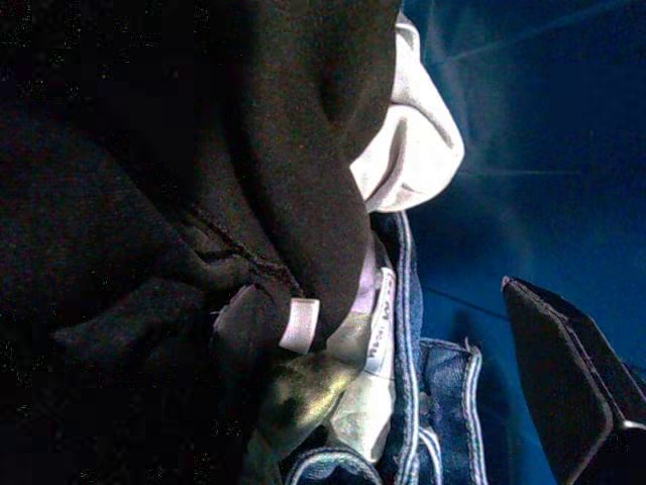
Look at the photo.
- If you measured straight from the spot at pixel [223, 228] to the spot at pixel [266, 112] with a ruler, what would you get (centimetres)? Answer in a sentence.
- distance from the spot at pixel [223, 228] to the spot at pixel [266, 112] is roughly 3.0 cm
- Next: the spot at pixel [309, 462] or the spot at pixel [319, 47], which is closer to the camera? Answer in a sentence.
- Between the spot at pixel [309, 462] and the spot at pixel [319, 47], the one that comes first in depth is the spot at pixel [319, 47].
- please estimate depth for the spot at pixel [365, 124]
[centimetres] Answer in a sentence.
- The spot at pixel [365, 124] sits 9.9 cm from the camera.
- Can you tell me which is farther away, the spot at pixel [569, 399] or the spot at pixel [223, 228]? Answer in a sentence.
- Depth comparison of the spot at pixel [569, 399] and the spot at pixel [223, 228]: the farther is the spot at pixel [223, 228].
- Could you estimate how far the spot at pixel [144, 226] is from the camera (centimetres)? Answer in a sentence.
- The range from the camera to the spot at pixel [144, 226] is 8.7 cm.
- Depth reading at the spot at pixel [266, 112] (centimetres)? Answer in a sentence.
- The spot at pixel [266, 112] sits 8.2 cm from the camera.
